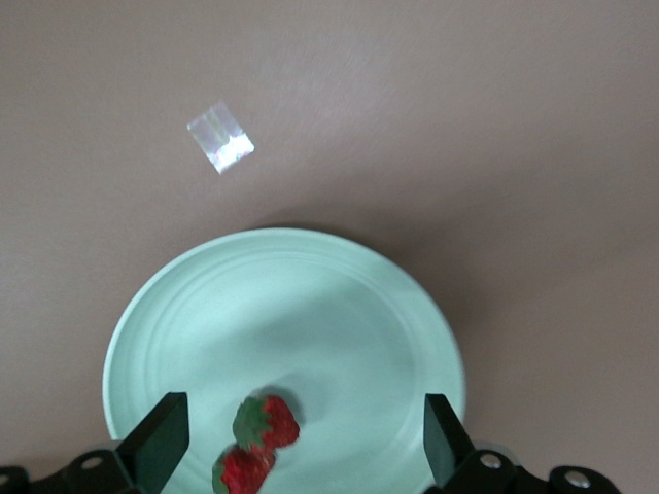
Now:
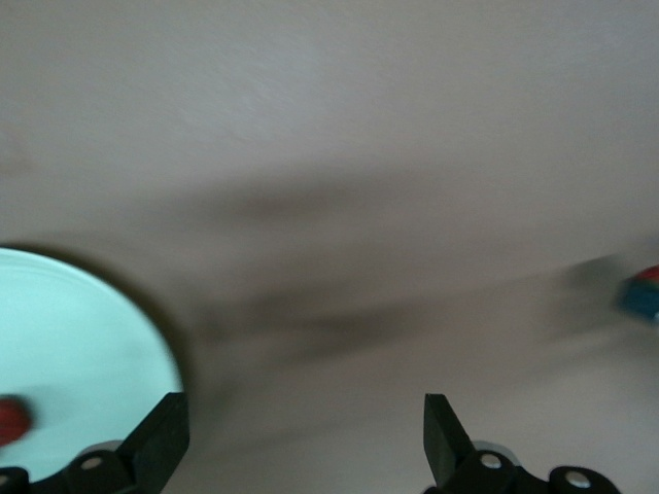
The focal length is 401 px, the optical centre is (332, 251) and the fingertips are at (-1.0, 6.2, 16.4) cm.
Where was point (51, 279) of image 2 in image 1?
[307, 255]
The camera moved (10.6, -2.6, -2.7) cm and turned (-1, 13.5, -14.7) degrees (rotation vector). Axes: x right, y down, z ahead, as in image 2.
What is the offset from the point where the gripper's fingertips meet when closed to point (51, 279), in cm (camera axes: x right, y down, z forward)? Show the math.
Match in image 1: (307, 255)
Lens distortion: small
Without the rotation = (307, 255) rotated by (1, -13.5, 14.7) degrees = (211, 229)
Disparity in x = 211 - 51 = 160 px
Pixels from centre = 211 - 332 = -121 px
Depth = (focal length * move right - pixels from centre * move ahead) / disparity = (401 * 10.6 - (-121) * (-2.7)) / 160 = (4250.6 - 326.7) / 160 = 3923.9 / 160 = 24.5 cm
Right of the camera ~ -17.4 cm
Down from the camera ~ 1.7 cm
From the fingertips = (right, down, depth) - fingertips = (-17.4, 1.7, 24.5) - (-1.0, 6.2, 16.4) = (-16.4, -4.5, 8.1) cm
Between the fingers? no
